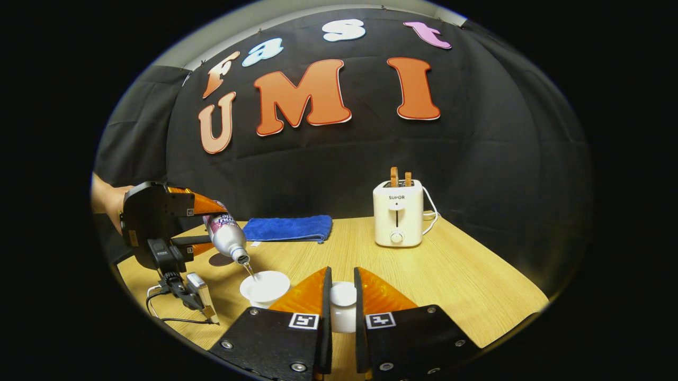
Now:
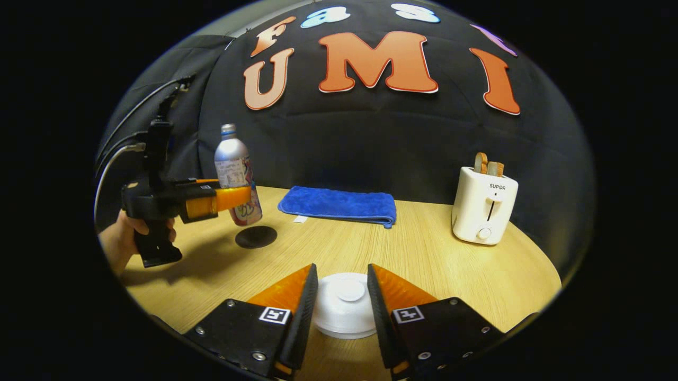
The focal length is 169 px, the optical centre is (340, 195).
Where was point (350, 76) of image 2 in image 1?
[279, 118]
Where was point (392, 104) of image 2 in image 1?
[315, 138]
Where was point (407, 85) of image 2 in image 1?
[325, 118]
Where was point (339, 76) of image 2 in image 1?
[271, 120]
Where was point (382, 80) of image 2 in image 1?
[304, 118]
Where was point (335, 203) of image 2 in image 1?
[281, 229]
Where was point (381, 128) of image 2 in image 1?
[308, 161]
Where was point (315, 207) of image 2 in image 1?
[265, 233]
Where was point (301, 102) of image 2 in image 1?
[246, 145]
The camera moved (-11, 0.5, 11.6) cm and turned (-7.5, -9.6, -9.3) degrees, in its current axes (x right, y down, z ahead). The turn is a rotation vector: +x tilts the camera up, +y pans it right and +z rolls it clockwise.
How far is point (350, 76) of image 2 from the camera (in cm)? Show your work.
Match in image 1: (279, 118)
Lens distortion: too large to triangulate
Depth by eye ≈ 41.5 cm
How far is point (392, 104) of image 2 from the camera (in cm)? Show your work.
Match in image 1: (315, 138)
Lens distortion: too large to triangulate
Depth by eye ≈ 41.9 cm
